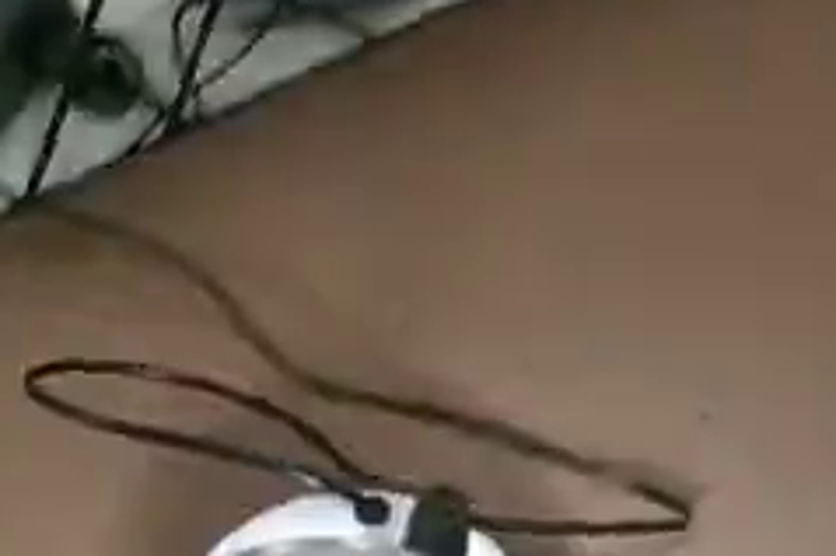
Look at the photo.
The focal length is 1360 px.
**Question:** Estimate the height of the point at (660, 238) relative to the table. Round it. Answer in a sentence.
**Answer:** Relative to the table, the height of the point at (660, 238) is 0 centimeters.

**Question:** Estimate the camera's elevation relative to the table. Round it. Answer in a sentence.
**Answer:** The camera is 58 centimeters above the table.

